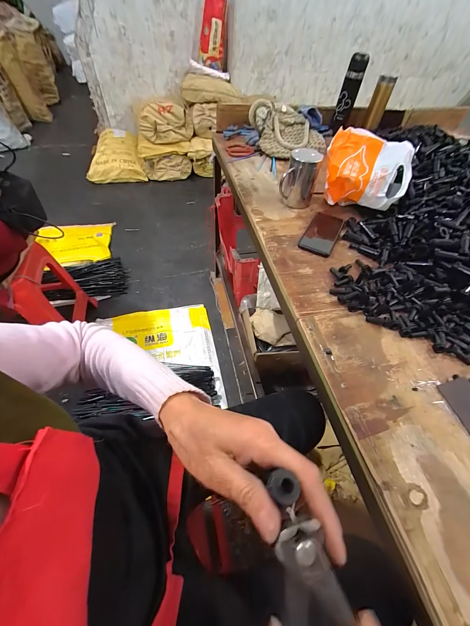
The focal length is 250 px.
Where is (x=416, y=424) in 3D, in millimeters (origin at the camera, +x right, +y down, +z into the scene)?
(253, 156, 350)

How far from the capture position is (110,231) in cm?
163.7

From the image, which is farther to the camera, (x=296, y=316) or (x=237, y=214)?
(x=237, y=214)

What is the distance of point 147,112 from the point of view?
1.731m

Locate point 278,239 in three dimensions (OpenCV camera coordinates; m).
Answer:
(0.103, -0.172, 0.589)

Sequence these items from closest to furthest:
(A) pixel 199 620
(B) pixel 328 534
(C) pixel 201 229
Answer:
(B) pixel 328 534 < (A) pixel 199 620 < (C) pixel 201 229

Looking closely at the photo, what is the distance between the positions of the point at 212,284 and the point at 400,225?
100.2 centimetres

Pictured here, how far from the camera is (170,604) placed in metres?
0.321

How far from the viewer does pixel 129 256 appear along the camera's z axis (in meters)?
1.561

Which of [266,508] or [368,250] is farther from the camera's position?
[368,250]

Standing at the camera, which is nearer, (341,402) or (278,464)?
(278,464)

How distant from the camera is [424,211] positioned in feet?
1.988

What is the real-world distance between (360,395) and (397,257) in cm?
33.4

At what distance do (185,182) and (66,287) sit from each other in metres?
1.332

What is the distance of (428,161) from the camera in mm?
750

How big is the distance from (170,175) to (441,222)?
2.008 metres

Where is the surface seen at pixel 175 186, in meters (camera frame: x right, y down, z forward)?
(-0.489, -1.031, 2.047)

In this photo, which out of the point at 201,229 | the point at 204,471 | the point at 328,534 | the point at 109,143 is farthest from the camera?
the point at 109,143

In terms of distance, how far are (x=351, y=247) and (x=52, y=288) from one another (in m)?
1.299

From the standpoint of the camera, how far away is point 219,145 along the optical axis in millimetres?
873

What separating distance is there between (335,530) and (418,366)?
1.144ft

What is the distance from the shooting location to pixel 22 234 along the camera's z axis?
81.6 cm

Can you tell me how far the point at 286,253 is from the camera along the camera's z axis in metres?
0.554
